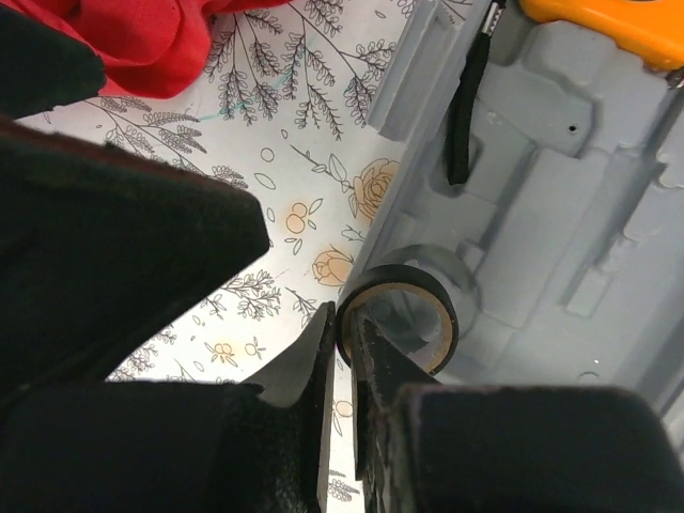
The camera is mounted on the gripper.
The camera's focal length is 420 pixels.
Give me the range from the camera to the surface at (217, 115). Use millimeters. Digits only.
185
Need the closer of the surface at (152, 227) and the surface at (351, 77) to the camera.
surface at (152, 227)
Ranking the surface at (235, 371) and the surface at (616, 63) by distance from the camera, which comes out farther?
surface at (235, 371)
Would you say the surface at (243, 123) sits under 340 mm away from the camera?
Yes.
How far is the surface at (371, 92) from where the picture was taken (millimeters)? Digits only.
168
